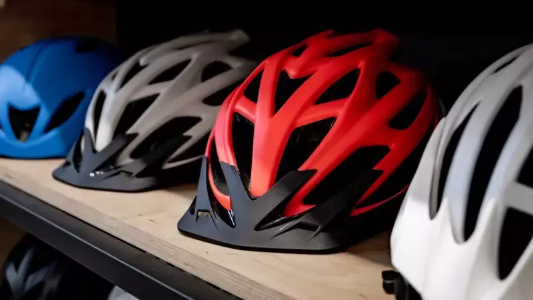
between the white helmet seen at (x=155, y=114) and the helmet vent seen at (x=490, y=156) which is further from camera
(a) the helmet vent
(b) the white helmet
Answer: (b) the white helmet
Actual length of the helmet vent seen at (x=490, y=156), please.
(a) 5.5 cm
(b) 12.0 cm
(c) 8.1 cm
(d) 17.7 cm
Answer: (b) 12.0 cm
